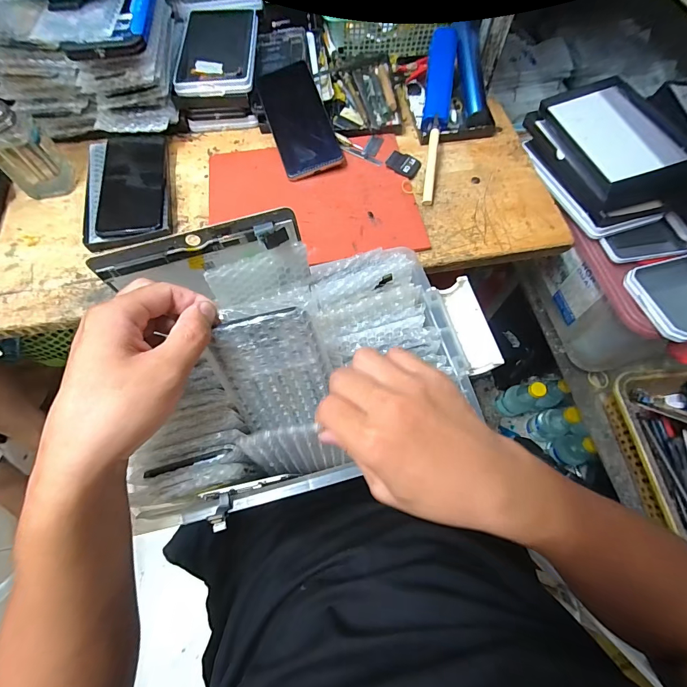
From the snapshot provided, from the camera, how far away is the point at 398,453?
0.691 ft

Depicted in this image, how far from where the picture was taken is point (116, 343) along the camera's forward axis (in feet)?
0.680

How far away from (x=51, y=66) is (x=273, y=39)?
0.283 m

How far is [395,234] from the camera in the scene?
0.417 m

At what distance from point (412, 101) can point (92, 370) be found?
0.543m

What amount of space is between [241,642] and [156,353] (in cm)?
26.0

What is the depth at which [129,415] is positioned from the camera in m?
0.199

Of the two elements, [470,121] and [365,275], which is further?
[470,121]

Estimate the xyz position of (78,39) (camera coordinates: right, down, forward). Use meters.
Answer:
(-0.278, -0.319, 0.375)

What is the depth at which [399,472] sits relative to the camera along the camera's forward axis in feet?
0.692

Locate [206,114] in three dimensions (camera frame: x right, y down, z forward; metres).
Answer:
(-0.184, -0.308, 0.482)

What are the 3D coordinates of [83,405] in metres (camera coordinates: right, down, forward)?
(-0.141, 0.034, 0.194)

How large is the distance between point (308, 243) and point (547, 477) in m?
0.322

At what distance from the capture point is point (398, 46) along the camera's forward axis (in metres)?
0.526

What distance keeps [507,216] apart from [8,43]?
0.580 metres

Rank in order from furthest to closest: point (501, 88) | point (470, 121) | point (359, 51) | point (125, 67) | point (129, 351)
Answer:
point (501, 88) → point (359, 51) → point (470, 121) → point (125, 67) → point (129, 351)

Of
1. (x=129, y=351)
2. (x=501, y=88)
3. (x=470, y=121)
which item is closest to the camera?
(x=129, y=351)

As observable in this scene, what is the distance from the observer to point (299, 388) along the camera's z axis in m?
0.289

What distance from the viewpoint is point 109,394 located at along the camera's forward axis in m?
0.198

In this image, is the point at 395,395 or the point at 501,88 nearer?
the point at 395,395

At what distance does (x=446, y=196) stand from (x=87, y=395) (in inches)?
16.62

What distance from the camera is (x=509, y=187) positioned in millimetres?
445

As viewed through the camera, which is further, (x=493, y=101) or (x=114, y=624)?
(x=493, y=101)
